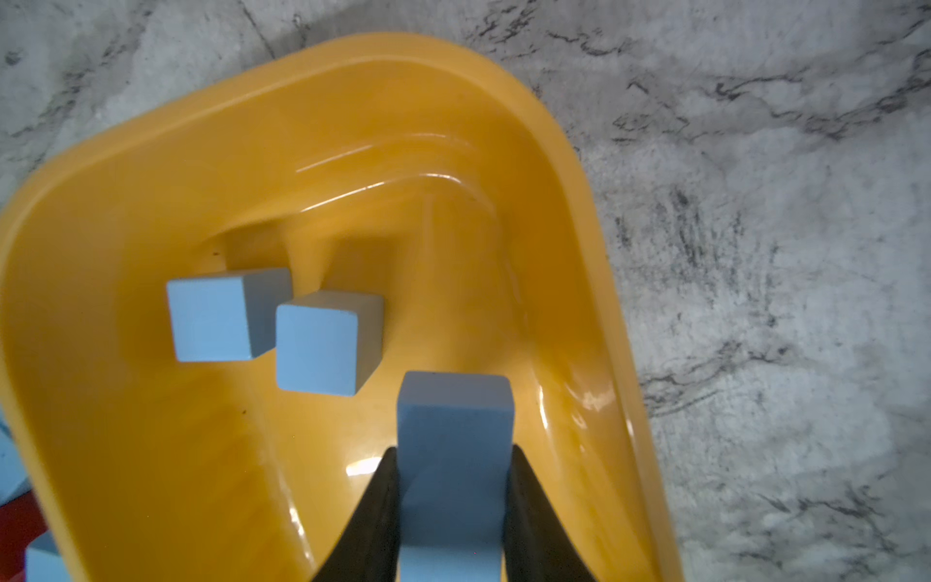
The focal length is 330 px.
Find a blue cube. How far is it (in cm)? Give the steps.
Location: (454, 409)
Edges: (399, 476), (507, 476)
Size in the image = 507 - 399 = 108 px
Real size: about 2.7 cm
Depth = focal length * real size / size in the image = 330 * 2.7 / 108 = 8.3 cm
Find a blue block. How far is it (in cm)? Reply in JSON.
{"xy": [221, 306], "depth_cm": 11.6}
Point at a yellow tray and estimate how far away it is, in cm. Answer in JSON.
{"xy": [376, 166], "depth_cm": 13.2}
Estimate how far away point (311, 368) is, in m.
0.116
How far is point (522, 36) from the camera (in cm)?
13.0
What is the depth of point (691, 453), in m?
0.143
